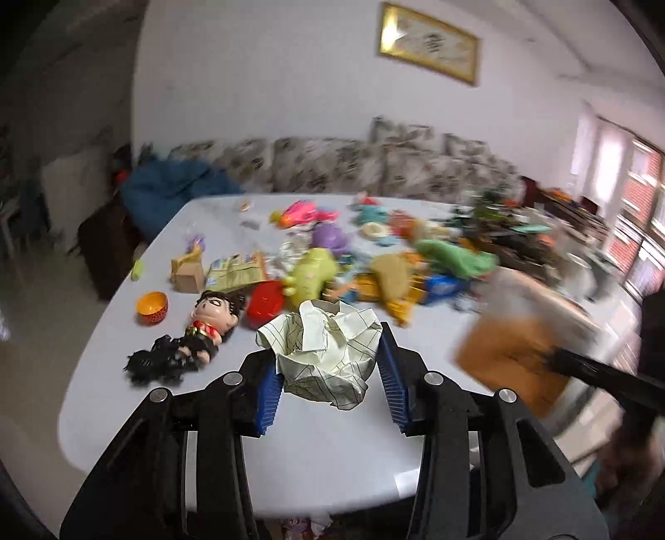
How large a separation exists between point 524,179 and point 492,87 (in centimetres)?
108.4

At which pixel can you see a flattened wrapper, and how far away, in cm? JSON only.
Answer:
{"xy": [236, 272], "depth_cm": 36.6}

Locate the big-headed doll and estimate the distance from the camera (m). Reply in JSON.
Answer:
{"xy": [207, 327], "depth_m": 0.259}

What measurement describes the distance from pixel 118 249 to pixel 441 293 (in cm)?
154.0

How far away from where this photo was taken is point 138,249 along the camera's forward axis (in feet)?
3.688

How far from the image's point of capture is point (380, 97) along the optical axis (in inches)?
64.57

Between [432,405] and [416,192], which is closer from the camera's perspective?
[432,405]

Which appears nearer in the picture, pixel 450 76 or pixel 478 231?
pixel 478 231

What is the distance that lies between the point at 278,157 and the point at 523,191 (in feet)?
7.862

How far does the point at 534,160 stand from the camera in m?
2.057

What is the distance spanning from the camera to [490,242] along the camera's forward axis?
1.627ft

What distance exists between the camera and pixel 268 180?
1.679 m

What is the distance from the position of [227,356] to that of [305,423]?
121mm

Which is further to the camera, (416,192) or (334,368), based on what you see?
(416,192)

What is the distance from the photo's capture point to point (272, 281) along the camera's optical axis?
0.362 metres

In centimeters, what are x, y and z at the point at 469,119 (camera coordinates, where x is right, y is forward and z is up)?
(127.0, 179.4, 140.6)

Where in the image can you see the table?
(121,408)

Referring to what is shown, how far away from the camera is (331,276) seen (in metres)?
0.390

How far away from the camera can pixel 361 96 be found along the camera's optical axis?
1.620 meters

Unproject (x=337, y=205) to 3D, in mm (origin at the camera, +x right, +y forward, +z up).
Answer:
(17, 758, 201)
